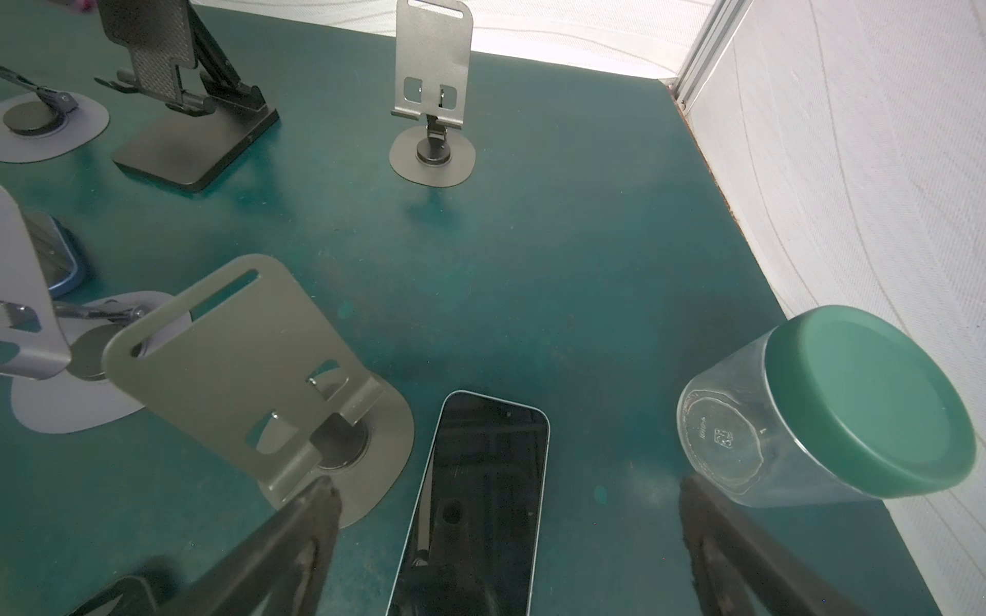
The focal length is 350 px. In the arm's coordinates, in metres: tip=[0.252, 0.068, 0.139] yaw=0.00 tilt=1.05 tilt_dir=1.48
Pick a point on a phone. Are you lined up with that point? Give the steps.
Phone: pixel (467, 563)
Going straight down, the gripper lands at: (470, 518)
Gap right in the image ≈ -0.001 m
Gap up in the image ≈ -0.020 m
Image right, in the arm's axes = (cos(yaw), sin(yaw)) = (cos(0.00), sin(0.00)) = (1.000, 0.000)
Image up, in the arm's axes = (-sin(yaw), cos(yaw)) = (0.000, 1.000)
Move = gap right × image right + gap up × image up = -0.001 × (1.000, 0.000) + (-0.020) × (0.000, 1.000) = (-0.001, -0.020) m
Goal = tip + move = (0.252, 0.068) + (-0.001, -0.020) = (0.251, 0.048) m
Distance to move = √((-0.001)² + (-0.020)²) = 0.02002 m
Lined up (within 0.02 m)? 0.02002 ≥ 0.02, so no
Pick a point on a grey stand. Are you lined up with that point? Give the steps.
Grey stand: pixel (224, 381)
Going straight down, the gripper lands at: (470, 518)
Gap right in the image ≈ -0.100 m
Gap up in the image ≈ 0.037 m
Image right, in the arm's axes = (cos(yaw), sin(yaw)) = (cos(0.00), sin(0.00)) = (1.000, 0.000)
Image up, in the arm's axes = (-sin(yaw), cos(yaw)) = (0.000, 1.000)
Move = gap right × image right + gap up × image up = -0.100 × (1.000, 0.000) + 0.037 × (0.000, 1.000) = (-0.100, 0.037) m
Goal = tip + move = (0.252, 0.068) + (-0.100, 0.037) = (0.152, 0.105) m
Distance to move = √((-0.100)² + 0.037²) = 0.107 m
Lined up (within 0.02 m)? 0.107 ≥ 0.02, so no
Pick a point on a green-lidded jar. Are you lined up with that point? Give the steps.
Green-lidded jar: pixel (827, 416)
Going straight down, the gripper lands at: (470, 518)
Gap right in the image ≈ 0.144 m
Gap up in the image ≈ 0.031 m
Image right, in the arm's axes = (cos(yaw), sin(yaw)) = (cos(0.00), sin(0.00)) = (1.000, 0.000)
Image up, in the arm's axes = (-sin(yaw), cos(yaw)) = (0.000, 1.000)
Move = gap right × image right + gap up × image up = 0.144 × (1.000, 0.000) + 0.031 × (0.000, 1.000) = (0.144, 0.031) m
Goal = tip + move = (0.252, 0.068) + (0.144, 0.031) = (0.396, 0.099) m
Distance to move = √(0.144² + 0.031²) = 0.147 m
Lined up (within 0.02 m)? 0.147 ≥ 0.02, so no
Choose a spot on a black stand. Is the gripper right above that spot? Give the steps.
Black stand: pixel (183, 150)
Going straight down, the gripper lands at: (470, 518)
Gap right in the image ≈ -0.254 m
Gap up in the image ≈ 0.249 m
Image right, in the arm's axes = (cos(yaw), sin(yaw)) = (cos(0.00), sin(0.00)) = (1.000, 0.000)
Image up, in the arm's axes = (-sin(yaw), cos(yaw)) = (0.000, 1.000)
Move = gap right × image right + gap up × image up = -0.254 × (1.000, 0.000) + 0.249 × (0.000, 1.000) = (-0.254, 0.249) m
Goal = tip + move = (0.252, 0.068) + (-0.254, 0.249) = (-0.002, 0.317) m
Distance to move = √((-0.254)² + 0.249²) = 0.356 m
Lined up (within 0.02 m)? 0.356 ≥ 0.02, so no
